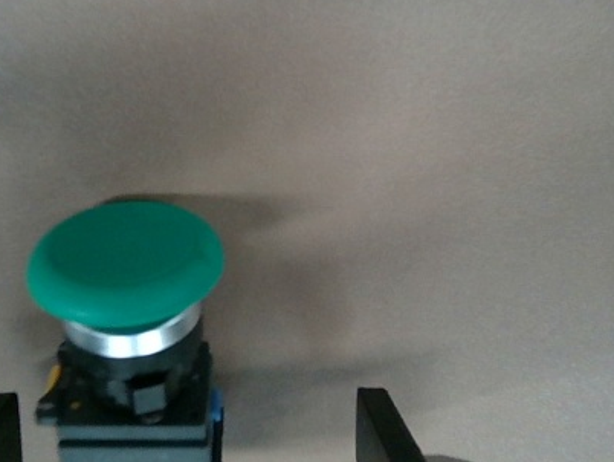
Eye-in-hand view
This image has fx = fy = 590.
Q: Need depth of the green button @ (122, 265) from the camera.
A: 115 millimeters.
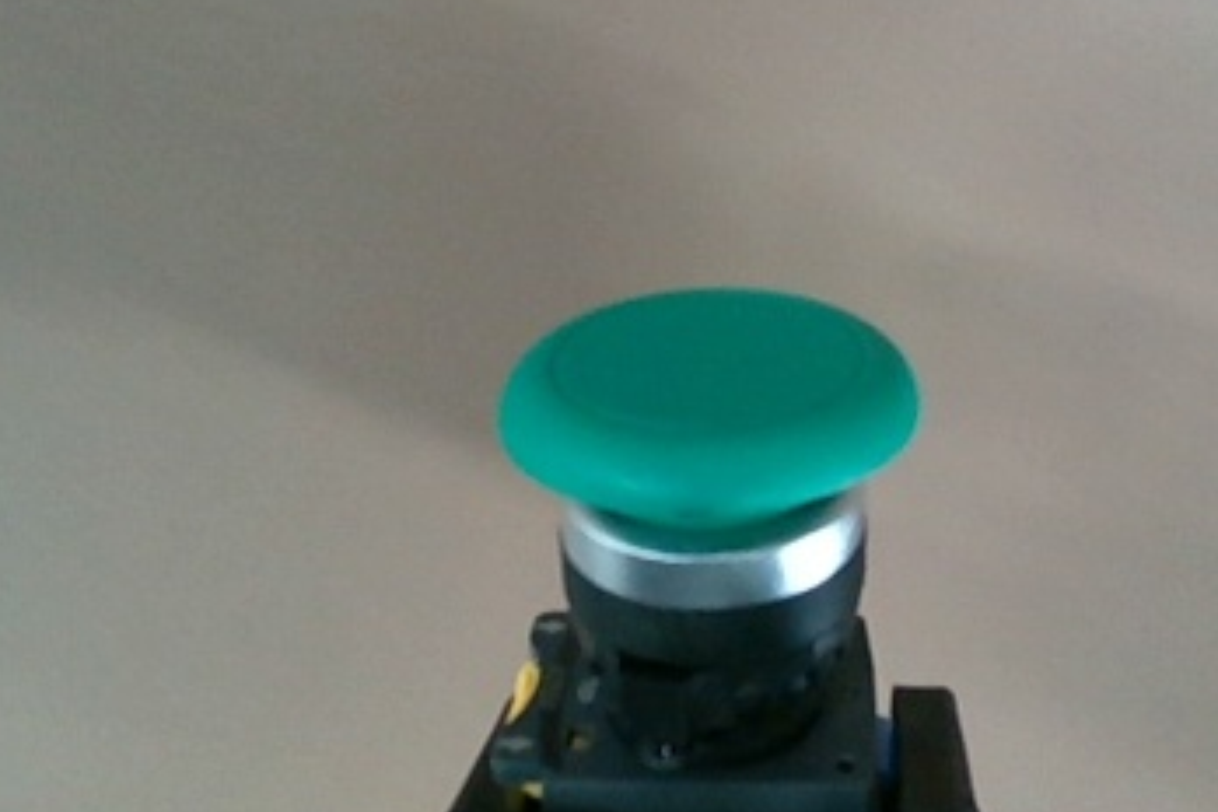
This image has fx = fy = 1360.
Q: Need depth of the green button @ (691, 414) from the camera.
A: 130 millimeters.
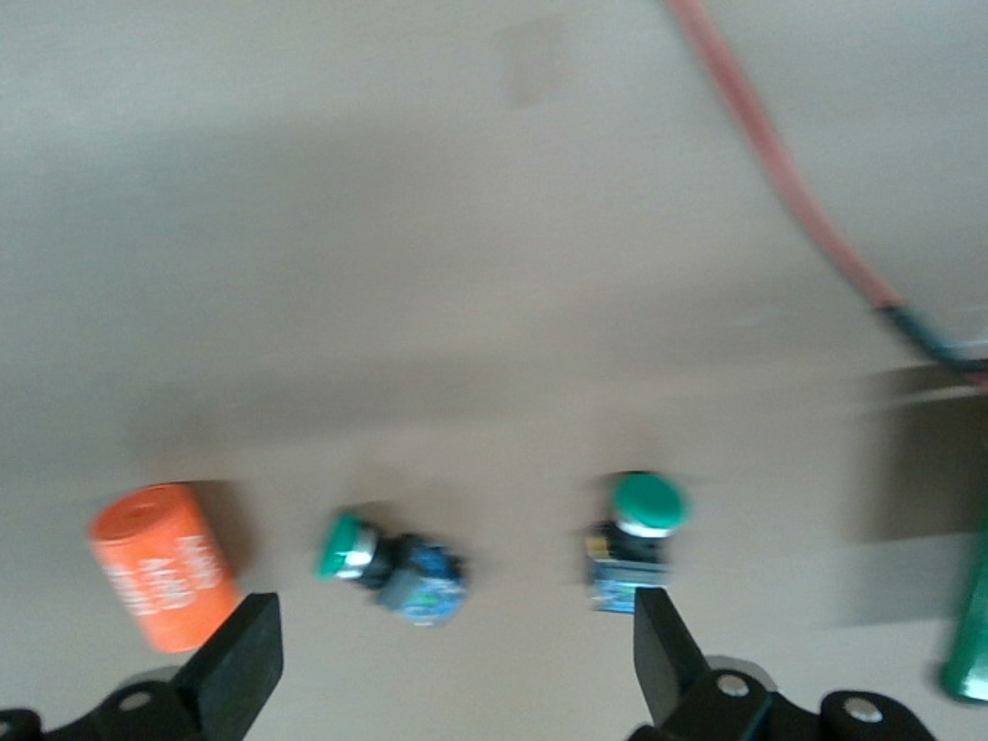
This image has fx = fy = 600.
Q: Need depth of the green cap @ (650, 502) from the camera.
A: 310 millimeters.
